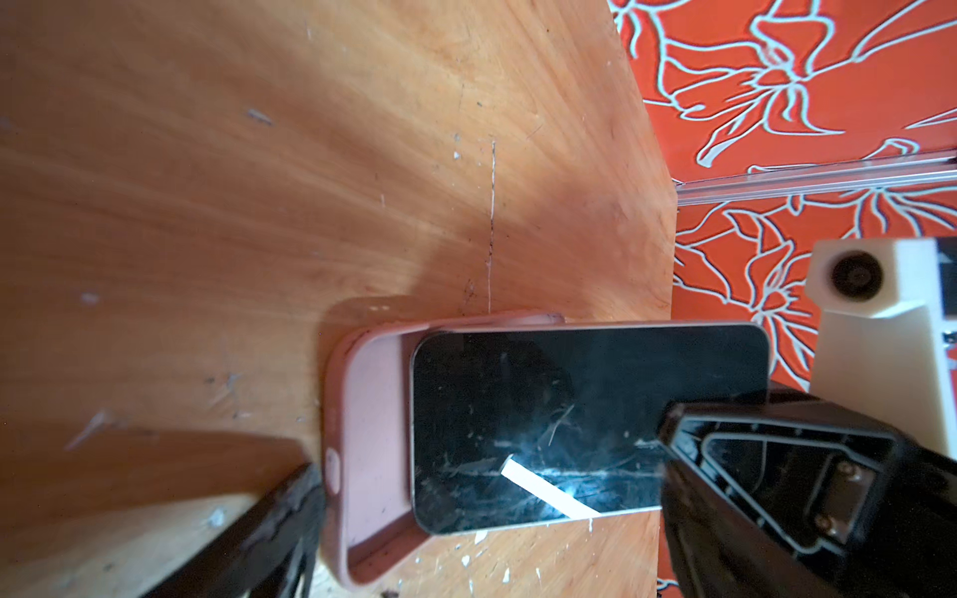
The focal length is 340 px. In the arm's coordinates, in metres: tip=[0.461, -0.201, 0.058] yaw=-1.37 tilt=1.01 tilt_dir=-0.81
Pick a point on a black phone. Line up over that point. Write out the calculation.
Black phone: pixel (569, 414)
Going straight down, the gripper lands at: (392, 443)
Gap right in the image ~ 0.047 m
Gap up in the image ~ 0.006 m
Image right, in the arm's axes = (cos(yaw), sin(yaw)) = (cos(-1.37), sin(-1.37)) = (0.199, -0.980)
Image up, in the arm's axes = (-sin(yaw), cos(yaw)) = (0.980, 0.199)
Move = gap right * image right + gap up * image up = 0.047 * (0.199, -0.980) + 0.006 * (0.980, 0.199) = (0.015, -0.045) m
New position = tip + move = (0.461, -0.201) + (0.015, -0.045) = (0.476, -0.246) m
Length of the move = sqrt(0.015**2 + (-0.045)**2) = 0.047 m
Lined up to begin with (within 0.02 m)? 0.047 >= 0.02, so no
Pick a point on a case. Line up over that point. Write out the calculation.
Case: pixel (373, 414)
Going straight down, the gripper lands at: (392, 443)
Gap right in the image ~ -0.008 m
Gap up in the image ~ 0.012 m
Image right, in the arm's axes = (cos(yaw), sin(yaw)) = (cos(-1.37), sin(-1.37)) = (0.199, -0.980)
Image up, in the arm's axes = (-sin(yaw), cos(yaw)) = (0.980, 0.199)
Move = gap right * image right + gap up * image up = -0.008 * (0.199, -0.980) + 0.012 * (0.980, 0.199) = (0.010, 0.010) m
New position = tip + move = (0.461, -0.201) + (0.010, 0.010) = (0.471, -0.191) m
Length of the move = sqrt(0.010**2 + 0.010**2) = 0.014 m
Lined up to begin with (within 0.02 m)? 0.014 < 0.02, so yes
